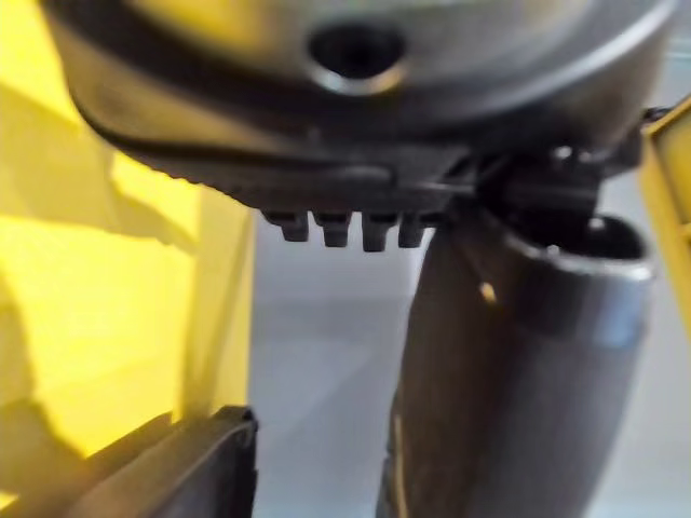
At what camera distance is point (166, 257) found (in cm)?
8.9

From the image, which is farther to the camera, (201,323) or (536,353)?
(201,323)

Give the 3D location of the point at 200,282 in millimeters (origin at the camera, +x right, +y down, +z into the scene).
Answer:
(-47, 2, 95)

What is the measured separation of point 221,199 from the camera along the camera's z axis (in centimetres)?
10.2

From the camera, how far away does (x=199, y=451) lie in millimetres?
72

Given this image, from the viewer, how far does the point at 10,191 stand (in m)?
0.066

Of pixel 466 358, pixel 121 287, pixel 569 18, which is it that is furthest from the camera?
pixel 121 287

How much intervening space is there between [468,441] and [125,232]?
0.091 meters

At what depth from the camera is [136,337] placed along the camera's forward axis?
0.087m

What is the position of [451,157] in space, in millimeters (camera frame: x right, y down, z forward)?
(15, -20, 53)

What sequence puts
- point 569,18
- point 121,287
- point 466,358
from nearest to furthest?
1. point 569,18
2. point 466,358
3. point 121,287

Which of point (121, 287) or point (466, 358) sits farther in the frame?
point (121, 287)

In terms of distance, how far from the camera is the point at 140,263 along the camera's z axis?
0.086 metres

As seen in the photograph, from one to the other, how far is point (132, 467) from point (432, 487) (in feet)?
0.210

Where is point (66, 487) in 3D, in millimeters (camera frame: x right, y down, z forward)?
(-62, 44, 66)

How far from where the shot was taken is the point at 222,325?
10.7cm

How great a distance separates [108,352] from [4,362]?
0.020 m

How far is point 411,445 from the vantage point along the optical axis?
0.080 meters

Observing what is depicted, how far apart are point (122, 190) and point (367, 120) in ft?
0.207

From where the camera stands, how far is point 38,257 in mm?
69

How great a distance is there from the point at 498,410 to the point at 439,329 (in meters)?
0.018

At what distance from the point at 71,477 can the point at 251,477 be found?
0.145ft

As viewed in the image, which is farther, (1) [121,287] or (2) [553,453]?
(1) [121,287]
